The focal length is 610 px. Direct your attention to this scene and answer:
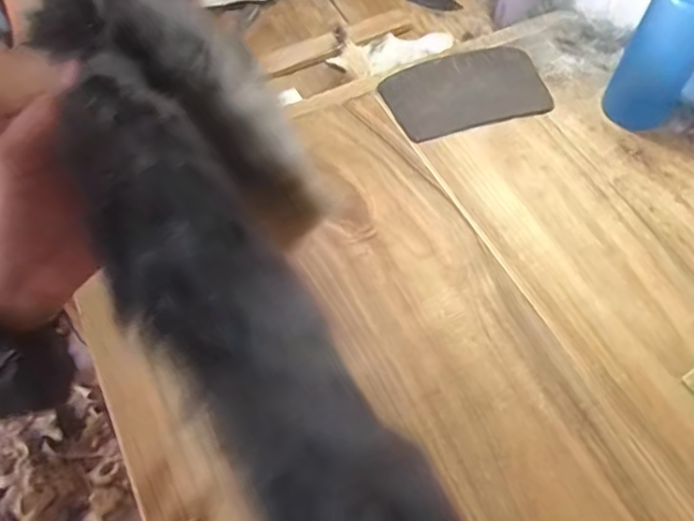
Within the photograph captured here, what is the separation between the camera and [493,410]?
1.914 ft

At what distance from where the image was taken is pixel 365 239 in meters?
0.686

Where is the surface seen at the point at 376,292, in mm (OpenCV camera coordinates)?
(32, 34, 649)

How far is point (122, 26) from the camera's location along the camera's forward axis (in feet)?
0.964

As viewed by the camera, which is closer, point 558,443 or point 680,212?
point 558,443

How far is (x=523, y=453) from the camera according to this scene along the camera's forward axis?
22.10 inches

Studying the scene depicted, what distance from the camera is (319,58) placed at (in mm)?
897

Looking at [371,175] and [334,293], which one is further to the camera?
[371,175]

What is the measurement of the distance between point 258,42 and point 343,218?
1.205 ft

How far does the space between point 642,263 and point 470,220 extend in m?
0.193

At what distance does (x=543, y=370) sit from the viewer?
0.608m

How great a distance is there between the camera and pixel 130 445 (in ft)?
1.804

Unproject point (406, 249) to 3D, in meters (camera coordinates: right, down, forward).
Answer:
(0.066, -0.012, 0.678)

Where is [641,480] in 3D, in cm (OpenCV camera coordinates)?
(26.6, 19.9, 55.1)

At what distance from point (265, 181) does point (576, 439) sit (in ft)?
1.285

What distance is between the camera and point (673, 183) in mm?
732

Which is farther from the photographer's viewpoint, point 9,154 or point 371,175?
point 371,175

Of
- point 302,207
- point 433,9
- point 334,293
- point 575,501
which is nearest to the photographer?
point 302,207

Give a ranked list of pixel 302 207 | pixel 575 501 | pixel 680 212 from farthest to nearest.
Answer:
pixel 680 212 > pixel 575 501 > pixel 302 207

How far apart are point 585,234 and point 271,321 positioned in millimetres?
542

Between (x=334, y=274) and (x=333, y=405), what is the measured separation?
41.2 centimetres

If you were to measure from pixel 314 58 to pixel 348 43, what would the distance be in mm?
55

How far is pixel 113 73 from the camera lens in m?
0.277
